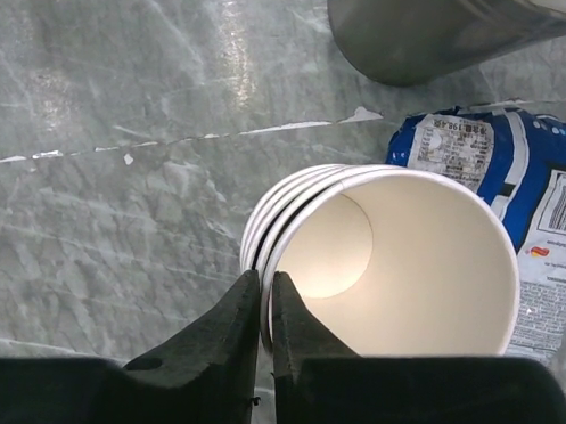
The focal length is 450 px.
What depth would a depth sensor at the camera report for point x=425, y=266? about 7.9 in
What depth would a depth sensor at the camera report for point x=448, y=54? about 9.0 in
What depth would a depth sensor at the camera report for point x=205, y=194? about 12.1 in
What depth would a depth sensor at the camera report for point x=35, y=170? about 11.4 in
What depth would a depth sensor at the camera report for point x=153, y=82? about 11.5 in
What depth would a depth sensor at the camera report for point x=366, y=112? about 12.4 in
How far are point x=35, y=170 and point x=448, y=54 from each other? about 10.1 in
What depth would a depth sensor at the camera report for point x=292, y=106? about 12.1 in
